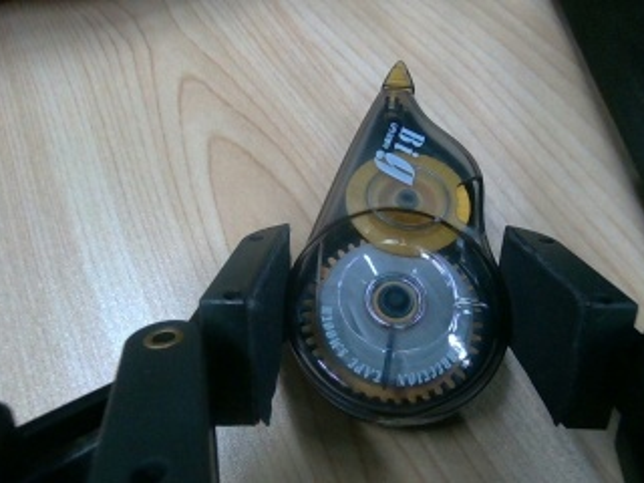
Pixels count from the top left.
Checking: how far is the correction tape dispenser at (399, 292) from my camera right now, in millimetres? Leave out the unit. 81
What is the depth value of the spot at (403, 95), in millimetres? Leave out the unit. 111
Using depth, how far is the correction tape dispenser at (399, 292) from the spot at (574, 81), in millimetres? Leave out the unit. 116
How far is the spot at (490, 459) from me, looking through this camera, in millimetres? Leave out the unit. 96
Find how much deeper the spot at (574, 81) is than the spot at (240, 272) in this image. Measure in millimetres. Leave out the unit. 67
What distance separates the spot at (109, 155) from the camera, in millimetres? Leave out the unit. 137
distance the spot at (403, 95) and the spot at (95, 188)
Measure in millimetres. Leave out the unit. 92
